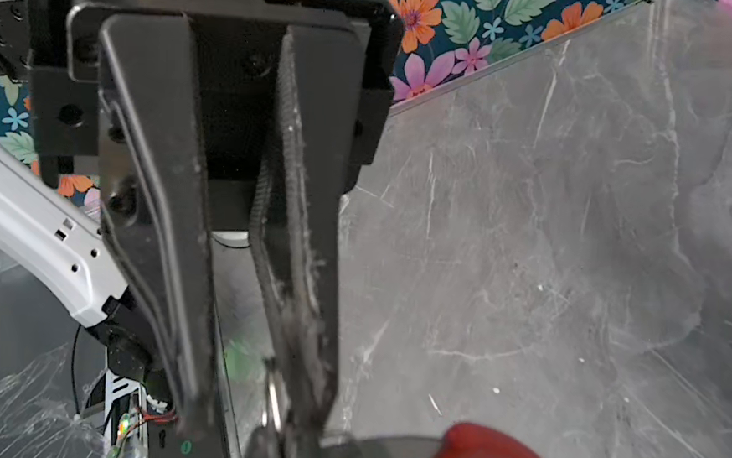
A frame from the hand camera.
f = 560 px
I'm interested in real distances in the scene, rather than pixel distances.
The estimated distance from the spot at (266,49) to the spot at (311,180) is 1.5 inches.
The distance between the camera and the spot at (5,293) comes out to 26.7 inches.
In camera coordinates, the spot at (266,49) has a depth of 5.2 inches.
The distance between the camera and the spot at (311,180) comes out to 4.5 inches.
Given the spot at (305,209) and the spot at (558,56), the farther one from the lens is the spot at (558,56).
The vector from the spot at (603,125) to the spot at (558,56) has a length of 5.5 inches.
Of the spot at (603,125) and the spot at (340,162), the lower depth value goes to the spot at (340,162).
